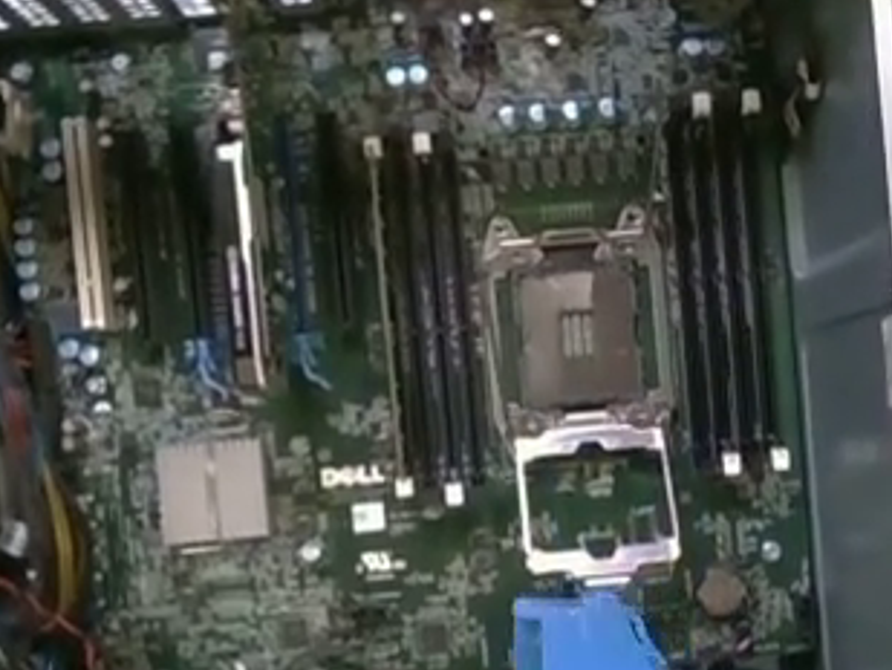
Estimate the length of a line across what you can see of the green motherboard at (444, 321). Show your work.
Actual span ≈ 30.8 cm
Endpoints: (60, 359), (787, 288)
Span in pixels = √((787 − 60)² + (359 − 288)²) = 730 px
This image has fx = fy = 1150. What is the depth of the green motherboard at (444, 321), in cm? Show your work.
Distance from the camera = focal length × actual span ÷ span in pixels = 1150 × 30.8 ÷ 730 = 48.5 cm
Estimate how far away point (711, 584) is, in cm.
49.0
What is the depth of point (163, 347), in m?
0.483
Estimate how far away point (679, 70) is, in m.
0.482
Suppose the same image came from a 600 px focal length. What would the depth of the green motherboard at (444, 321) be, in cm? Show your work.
Distance from the camera = focal length × actual span ÷ span in pixels = 600 × 30.8 ÷ 730 = 25.3 cm
